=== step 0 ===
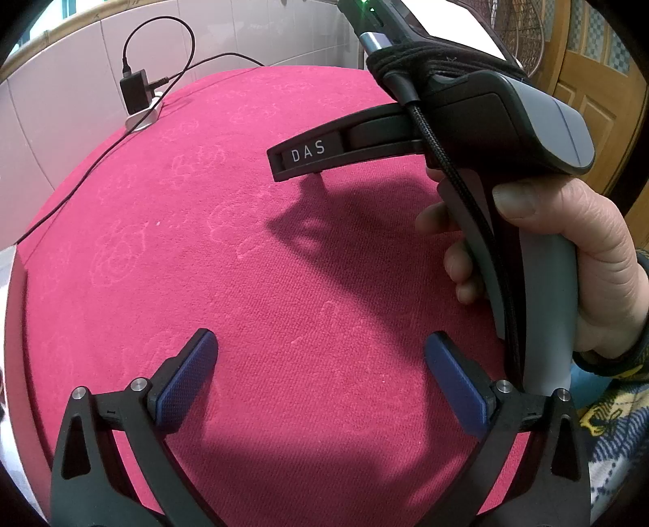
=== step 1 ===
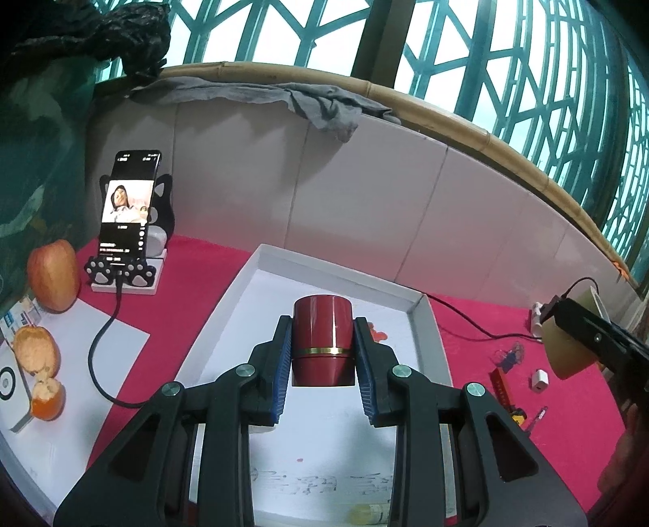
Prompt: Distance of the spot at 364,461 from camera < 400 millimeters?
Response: Yes.

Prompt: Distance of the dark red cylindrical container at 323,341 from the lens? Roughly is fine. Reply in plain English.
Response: Seen from the camera, the dark red cylindrical container at 323,341 lies at a depth of 97 millimeters.

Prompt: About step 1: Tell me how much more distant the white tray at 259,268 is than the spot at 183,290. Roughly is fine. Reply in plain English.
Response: Subtracting the depth of the spot at 183,290 from that of the white tray at 259,268 gives 63 millimeters.

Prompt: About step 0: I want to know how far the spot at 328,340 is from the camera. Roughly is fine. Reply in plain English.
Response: From where the picture was taken, the spot at 328,340 is about 115 millimeters away.

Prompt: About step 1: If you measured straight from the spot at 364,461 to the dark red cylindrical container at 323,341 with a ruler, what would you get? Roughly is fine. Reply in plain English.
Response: The Euclidean distance from the spot at 364,461 to the dark red cylindrical container at 323,341 measures 167 millimeters.

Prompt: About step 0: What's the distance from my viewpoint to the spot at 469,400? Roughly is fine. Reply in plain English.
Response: The spot at 469,400 is at a depth of 65 millimeters.

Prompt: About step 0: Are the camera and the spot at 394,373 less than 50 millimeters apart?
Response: No.

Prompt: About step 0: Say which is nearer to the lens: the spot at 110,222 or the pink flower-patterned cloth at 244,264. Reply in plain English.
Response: From the camera's viewpoint, the closer of the spot at 110,222 and the pink flower-patterned cloth at 244,264 is the pink flower-patterned cloth at 244,264.

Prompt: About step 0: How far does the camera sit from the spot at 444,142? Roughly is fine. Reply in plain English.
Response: The spot at 444,142 has a depth from the camera of 69 millimeters.

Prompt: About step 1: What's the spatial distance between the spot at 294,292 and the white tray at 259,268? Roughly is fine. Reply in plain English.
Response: distance from the spot at 294,292 to the white tray at 259,268 is roughly 61 millimeters

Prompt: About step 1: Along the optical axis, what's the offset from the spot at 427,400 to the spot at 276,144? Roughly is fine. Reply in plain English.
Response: The range offset of the spot at 276,144 beyond the spot at 427,400 is 239 millimeters.

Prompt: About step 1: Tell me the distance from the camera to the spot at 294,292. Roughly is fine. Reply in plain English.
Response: The picture puts the spot at 294,292 at a depth of 337 millimeters.

